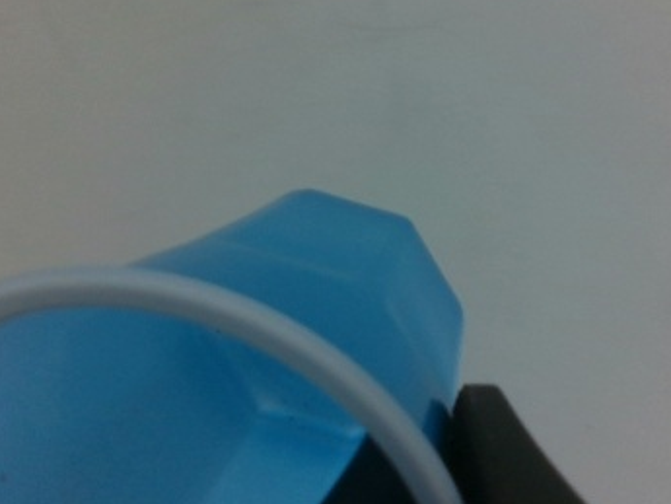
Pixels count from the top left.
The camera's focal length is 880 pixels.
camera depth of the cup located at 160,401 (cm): 17
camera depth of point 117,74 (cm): 29
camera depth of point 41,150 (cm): 30
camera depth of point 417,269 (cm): 27
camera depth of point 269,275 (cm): 24
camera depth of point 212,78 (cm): 28
